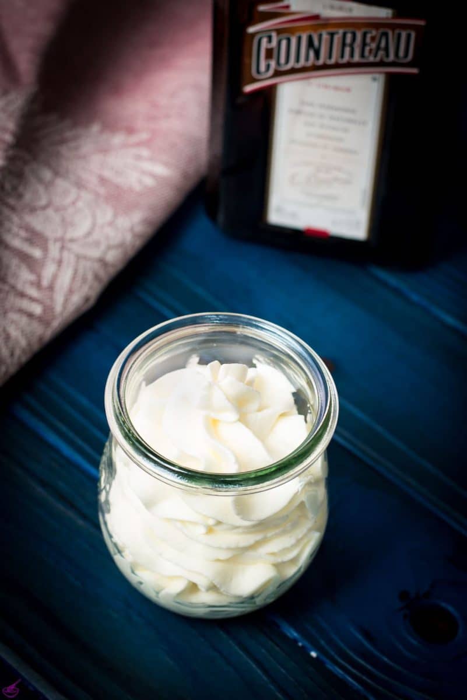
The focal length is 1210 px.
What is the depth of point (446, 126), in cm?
46.8
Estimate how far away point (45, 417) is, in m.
0.450
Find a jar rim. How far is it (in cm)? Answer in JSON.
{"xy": [210, 477], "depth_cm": 33.5}
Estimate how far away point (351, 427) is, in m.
0.455
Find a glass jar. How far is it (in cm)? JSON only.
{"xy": [203, 508], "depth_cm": 34.7}
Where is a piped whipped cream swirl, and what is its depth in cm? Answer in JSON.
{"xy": [215, 524], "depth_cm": 35.1}
